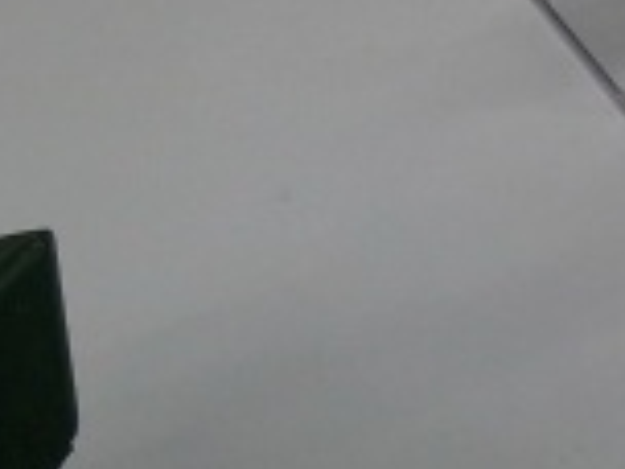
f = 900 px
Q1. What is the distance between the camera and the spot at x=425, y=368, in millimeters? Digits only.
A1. 171

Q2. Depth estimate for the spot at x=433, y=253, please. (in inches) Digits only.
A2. 7.3

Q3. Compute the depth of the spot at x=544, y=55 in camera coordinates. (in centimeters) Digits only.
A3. 22.3

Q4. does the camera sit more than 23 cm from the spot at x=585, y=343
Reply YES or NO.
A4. NO

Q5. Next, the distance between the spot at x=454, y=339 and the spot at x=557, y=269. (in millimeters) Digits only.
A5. 29

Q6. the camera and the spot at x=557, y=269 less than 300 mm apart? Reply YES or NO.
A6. YES

